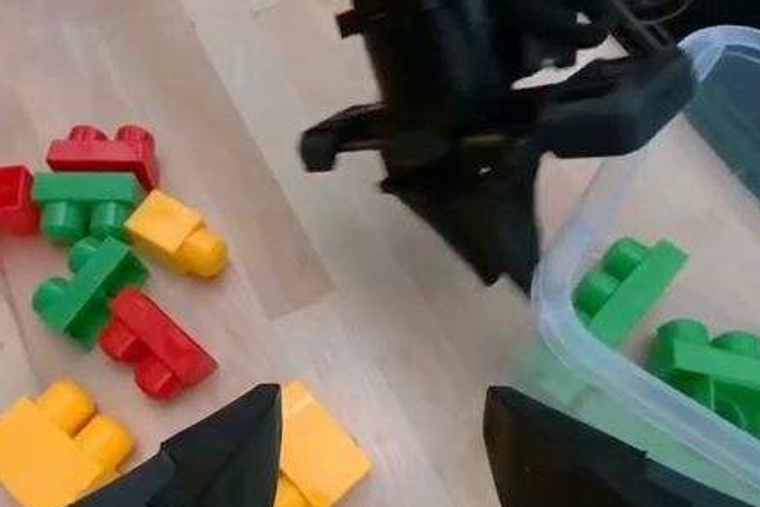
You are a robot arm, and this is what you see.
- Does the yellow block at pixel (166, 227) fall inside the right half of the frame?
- No.
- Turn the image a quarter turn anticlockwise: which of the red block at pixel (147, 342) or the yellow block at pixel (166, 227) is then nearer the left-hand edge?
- The yellow block.
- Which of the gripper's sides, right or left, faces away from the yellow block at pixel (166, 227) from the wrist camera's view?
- Right.
